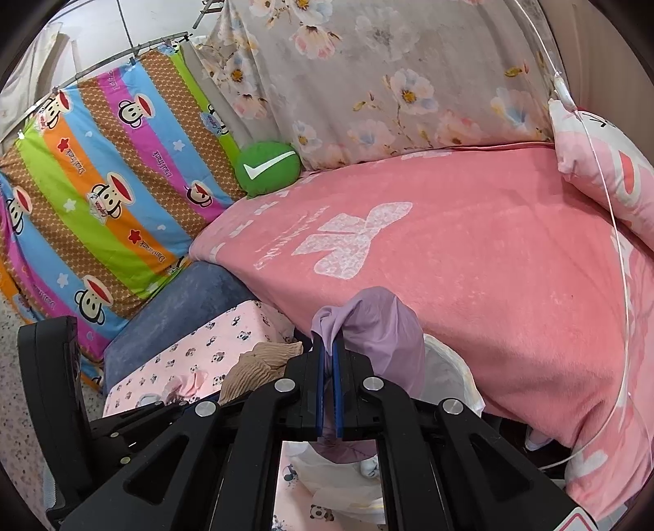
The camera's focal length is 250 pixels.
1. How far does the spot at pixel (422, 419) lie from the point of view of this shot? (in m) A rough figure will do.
0.07
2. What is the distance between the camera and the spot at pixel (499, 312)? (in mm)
269
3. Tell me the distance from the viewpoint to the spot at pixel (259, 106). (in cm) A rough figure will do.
102
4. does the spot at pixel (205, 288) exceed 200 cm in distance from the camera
No.
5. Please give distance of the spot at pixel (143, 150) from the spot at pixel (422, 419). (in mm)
1291
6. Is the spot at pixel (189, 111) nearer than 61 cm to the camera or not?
No.
